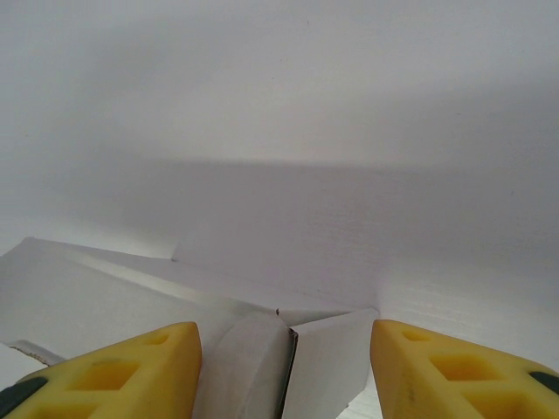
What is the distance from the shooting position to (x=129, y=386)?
0.061 metres

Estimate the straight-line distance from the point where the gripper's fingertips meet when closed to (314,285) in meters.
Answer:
0.099

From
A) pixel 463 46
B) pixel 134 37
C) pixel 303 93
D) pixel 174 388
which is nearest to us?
pixel 174 388

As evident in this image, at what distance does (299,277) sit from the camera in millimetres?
196

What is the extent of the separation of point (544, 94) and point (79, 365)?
0.676 feet

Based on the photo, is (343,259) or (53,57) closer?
(343,259)

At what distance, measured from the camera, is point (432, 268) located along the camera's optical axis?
0.165m

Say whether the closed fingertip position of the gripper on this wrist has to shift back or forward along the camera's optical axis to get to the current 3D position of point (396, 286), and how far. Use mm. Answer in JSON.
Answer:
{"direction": "forward", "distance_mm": 77}

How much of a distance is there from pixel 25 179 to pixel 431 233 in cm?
40.6

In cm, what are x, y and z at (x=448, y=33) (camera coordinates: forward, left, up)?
(18.6, -9.2, 9.6)

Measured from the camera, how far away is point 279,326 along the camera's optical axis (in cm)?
9.1

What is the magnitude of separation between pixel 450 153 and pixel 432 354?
129 mm

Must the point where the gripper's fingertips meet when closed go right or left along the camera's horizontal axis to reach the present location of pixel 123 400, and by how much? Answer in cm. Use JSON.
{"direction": "left", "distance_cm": 2.8}

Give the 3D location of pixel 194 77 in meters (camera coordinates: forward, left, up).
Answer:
(0.274, 0.070, 0.106)

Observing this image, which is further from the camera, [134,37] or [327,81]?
[134,37]

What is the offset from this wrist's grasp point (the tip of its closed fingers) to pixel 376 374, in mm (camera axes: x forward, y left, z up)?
(-3, -25, -9)

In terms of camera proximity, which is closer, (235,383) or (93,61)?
(235,383)

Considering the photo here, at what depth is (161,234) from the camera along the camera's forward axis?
25.4cm

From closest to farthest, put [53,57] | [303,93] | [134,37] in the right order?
[303,93], [134,37], [53,57]

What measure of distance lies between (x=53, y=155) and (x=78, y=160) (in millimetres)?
46

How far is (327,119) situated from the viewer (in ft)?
0.687

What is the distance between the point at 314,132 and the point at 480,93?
0.091 metres

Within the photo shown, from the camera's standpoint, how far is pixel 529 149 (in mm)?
157

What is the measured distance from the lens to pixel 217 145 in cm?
24.7

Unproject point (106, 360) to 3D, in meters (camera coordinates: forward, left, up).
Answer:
(0.071, 0.037, -0.032)

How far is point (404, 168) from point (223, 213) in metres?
0.119

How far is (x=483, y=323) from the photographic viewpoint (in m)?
0.151
